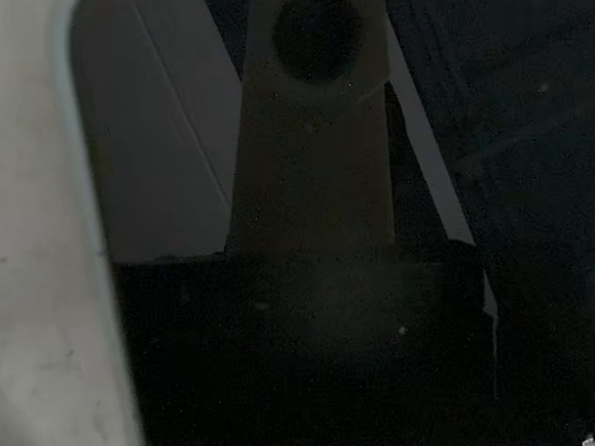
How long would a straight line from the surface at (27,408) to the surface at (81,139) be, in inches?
1.6 inches
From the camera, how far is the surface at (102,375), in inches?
3.9 inches
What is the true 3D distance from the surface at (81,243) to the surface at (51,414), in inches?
1.0 inches
